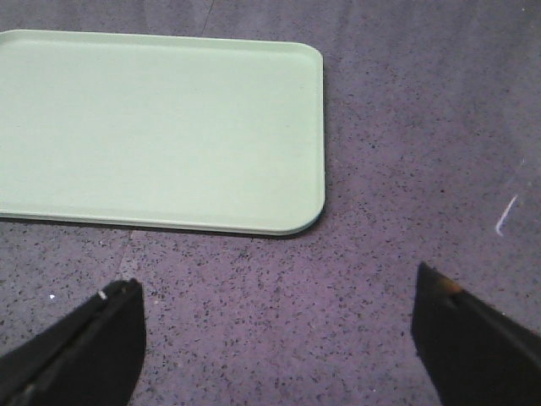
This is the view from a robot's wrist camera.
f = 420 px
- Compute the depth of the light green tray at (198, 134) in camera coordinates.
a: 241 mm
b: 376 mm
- b
